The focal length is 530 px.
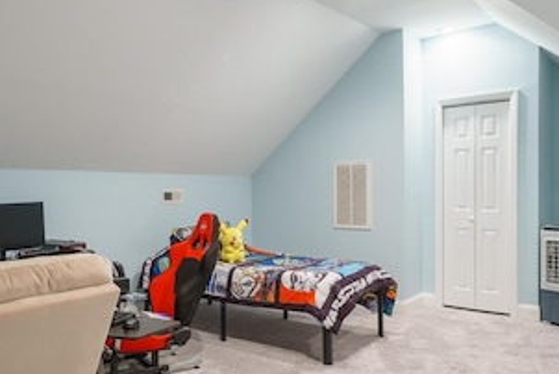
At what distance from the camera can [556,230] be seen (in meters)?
5.32

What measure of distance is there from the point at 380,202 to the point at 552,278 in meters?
1.62

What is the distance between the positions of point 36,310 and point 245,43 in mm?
3619

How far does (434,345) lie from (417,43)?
3.15 meters

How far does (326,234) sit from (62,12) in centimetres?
385

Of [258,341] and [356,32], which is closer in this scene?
[258,341]

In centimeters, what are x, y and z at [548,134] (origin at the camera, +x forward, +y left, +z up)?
(581, -254, 51)

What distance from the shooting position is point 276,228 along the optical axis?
6535 millimetres

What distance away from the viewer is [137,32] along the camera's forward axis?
12.6 ft

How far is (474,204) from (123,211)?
11.6ft

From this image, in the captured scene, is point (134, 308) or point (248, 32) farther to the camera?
point (248, 32)

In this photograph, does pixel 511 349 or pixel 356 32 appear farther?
pixel 356 32

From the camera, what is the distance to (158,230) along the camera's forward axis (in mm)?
5427

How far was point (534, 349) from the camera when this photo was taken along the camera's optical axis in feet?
15.0

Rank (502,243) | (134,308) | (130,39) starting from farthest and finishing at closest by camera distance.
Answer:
(502,243) > (130,39) > (134,308)

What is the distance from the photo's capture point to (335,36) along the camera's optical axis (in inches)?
217

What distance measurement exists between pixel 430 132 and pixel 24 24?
4297 millimetres

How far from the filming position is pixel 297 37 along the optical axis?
5.13m

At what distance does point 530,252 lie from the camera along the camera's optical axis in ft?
18.1

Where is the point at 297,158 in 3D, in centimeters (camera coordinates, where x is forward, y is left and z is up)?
(644, -15, 33)

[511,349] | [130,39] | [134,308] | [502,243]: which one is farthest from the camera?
[502,243]

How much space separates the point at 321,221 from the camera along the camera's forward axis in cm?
623

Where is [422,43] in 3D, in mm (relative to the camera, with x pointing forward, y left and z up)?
(6129, -1459, 1529)
